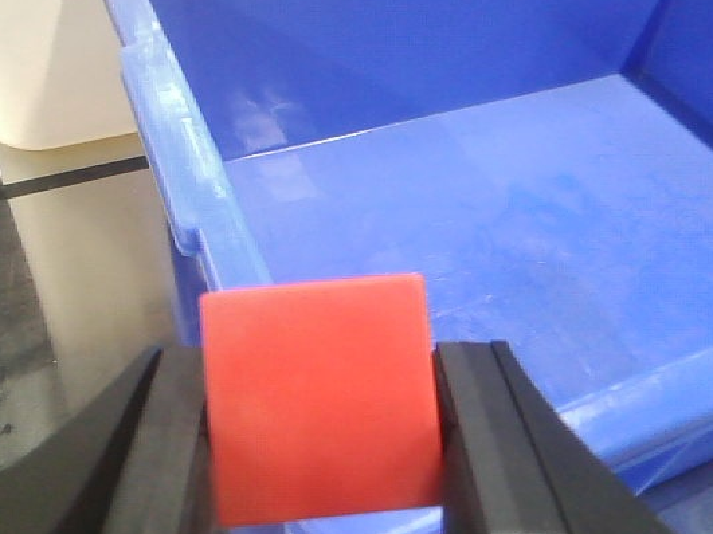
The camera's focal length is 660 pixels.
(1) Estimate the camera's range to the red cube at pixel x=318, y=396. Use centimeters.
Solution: 9.7
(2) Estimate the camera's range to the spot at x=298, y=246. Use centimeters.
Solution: 44.3
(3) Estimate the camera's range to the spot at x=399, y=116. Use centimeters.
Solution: 53.1
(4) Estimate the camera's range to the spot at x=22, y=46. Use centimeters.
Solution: 42.0
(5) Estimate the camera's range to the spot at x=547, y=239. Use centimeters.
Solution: 46.4
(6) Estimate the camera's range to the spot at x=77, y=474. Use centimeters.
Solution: 7.4
